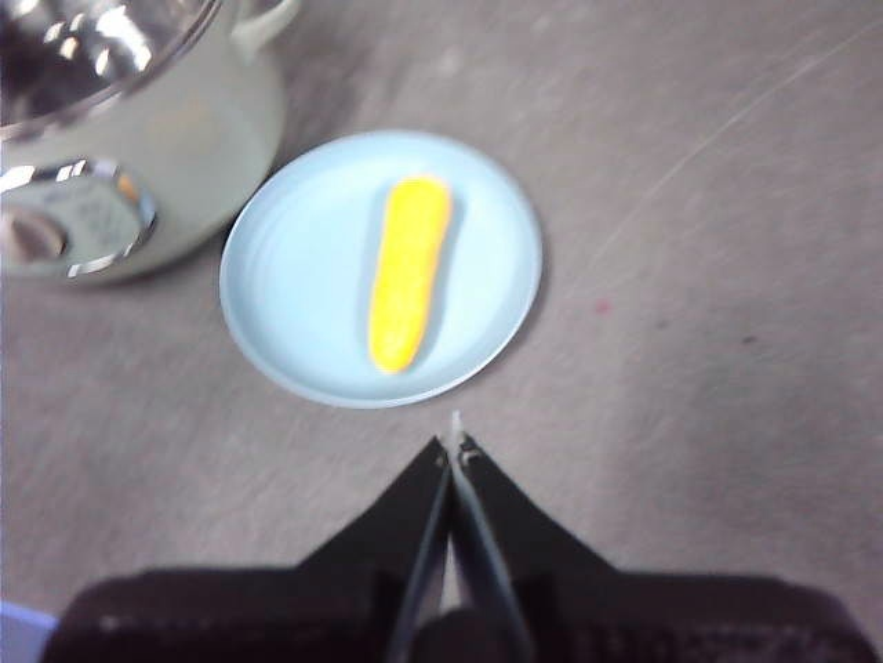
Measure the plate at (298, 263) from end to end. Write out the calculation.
Actual span ≈ 20.1 cm
Edge pixels: (221, 269), (540, 269)
Span in the image = 540 - 221 = 319 px
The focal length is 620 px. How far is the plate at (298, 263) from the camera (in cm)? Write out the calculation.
Distance = focal length * actual span / span in the image = 620 * 20.1 / 319 = 39.1 cm
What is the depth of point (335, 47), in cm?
52.2
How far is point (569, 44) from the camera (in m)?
0.514
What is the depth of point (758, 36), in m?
0.510
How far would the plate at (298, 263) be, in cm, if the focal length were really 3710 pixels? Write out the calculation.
Distance = focal length * actual span / span in the image = 3710 * 20.1 / 319 = 233.8 cm
